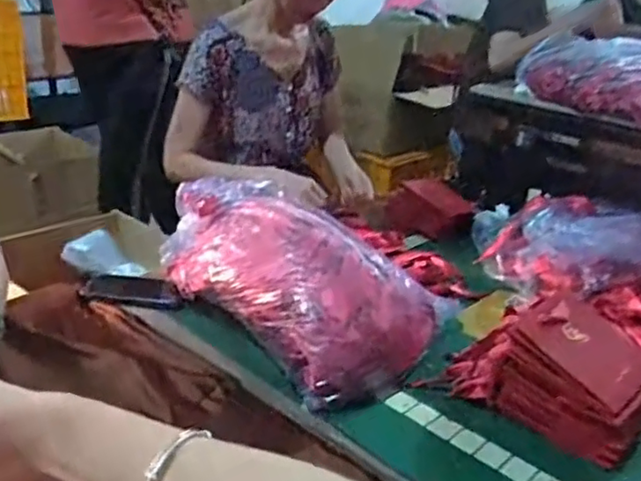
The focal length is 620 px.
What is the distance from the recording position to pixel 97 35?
1669mm

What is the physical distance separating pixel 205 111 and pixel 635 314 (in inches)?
36.73

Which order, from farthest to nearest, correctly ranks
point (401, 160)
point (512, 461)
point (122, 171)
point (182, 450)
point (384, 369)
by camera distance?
1. point (401, 160)
2. point (122, 171)
3. point (384, 369)
4. point (512, 461)
5. point (182, 450)

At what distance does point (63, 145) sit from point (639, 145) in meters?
2.187

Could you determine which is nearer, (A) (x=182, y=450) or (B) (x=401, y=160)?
(A) (x=182, y=450)

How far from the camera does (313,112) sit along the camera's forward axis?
1534mm

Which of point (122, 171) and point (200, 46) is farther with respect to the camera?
point (122, 171)

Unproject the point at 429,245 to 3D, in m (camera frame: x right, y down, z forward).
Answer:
(0.231, 0.010, 1.341)

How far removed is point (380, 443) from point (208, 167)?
2.566ft

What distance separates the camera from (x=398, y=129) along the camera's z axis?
8.069 feet

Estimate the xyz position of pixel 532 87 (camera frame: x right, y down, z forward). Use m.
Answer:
(0.498, -0.360, 1.491)

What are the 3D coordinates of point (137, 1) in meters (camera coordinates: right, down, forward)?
(-0.476, -0.623, 1.603)

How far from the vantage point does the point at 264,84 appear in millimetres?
1376

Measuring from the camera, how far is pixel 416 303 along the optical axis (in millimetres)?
821

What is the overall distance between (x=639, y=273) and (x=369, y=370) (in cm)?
59.7

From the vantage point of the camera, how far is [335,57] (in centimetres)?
149.6

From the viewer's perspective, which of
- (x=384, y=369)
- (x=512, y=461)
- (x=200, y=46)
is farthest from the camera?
(x=200, y=46)

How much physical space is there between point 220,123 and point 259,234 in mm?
623

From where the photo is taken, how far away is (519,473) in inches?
27.61

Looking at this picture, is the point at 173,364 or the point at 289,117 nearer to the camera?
the point at 173,364

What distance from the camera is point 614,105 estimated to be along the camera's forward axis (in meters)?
1.315

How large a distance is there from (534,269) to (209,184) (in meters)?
0.618

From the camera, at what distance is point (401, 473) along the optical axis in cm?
69.4
